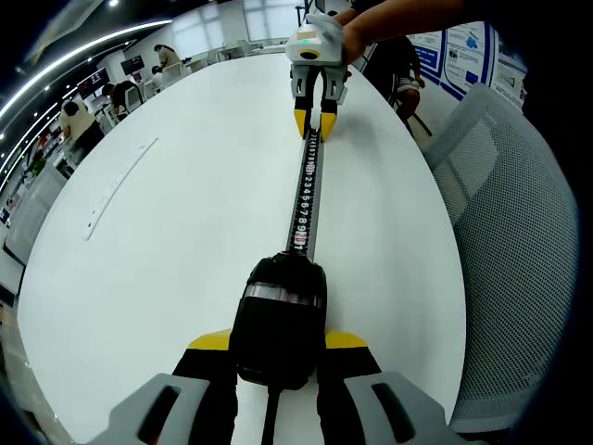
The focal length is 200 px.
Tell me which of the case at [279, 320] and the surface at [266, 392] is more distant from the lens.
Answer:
The surface at [266, 392] is farther.
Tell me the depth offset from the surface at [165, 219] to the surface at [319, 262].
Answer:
Around -5 centimeters, I think.
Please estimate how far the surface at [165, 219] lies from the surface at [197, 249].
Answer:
That's roughly 8 centimeters.
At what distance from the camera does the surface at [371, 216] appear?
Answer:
The surface at [371, 216] sits about 21 centimeters away.
